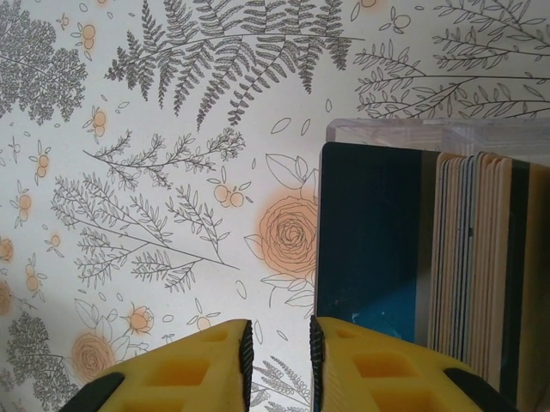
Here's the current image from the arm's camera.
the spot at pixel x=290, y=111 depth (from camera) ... 17.3 centimetres
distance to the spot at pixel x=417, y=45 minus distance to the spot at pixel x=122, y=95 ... -6.3 centimetres
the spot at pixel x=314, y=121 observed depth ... 16.9 centimetres
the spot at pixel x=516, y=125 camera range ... 13.7 centimetres
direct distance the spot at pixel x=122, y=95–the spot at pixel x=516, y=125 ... 21.5 centimetres
